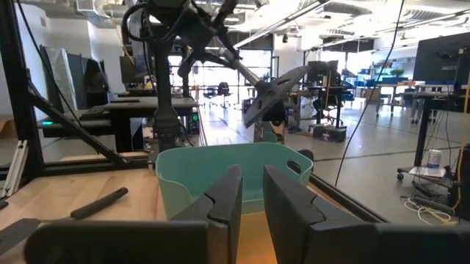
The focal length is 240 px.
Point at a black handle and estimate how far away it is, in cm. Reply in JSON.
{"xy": [92, 208], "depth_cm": 48.4}
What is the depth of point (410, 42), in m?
4.97
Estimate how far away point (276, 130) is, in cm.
59.5
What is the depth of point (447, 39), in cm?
210.0
